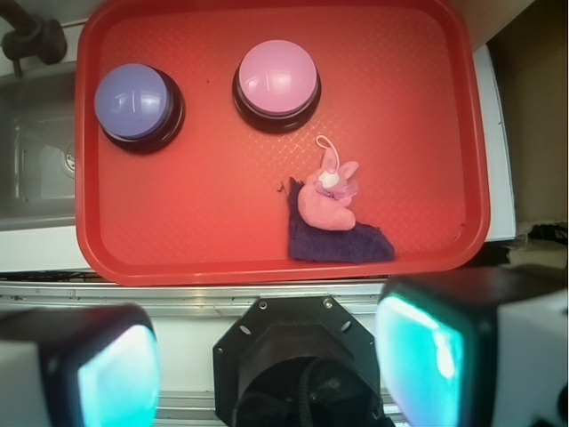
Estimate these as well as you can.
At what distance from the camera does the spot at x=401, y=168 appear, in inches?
11.7 inches.
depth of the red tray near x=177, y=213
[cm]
29.0 centimetres.
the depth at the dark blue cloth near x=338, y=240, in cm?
27.4 centimetres.
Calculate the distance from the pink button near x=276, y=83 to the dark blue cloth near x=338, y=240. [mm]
155 millimetres.
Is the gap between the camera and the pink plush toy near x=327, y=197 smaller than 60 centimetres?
Yep.
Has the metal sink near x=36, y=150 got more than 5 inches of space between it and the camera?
Yep.
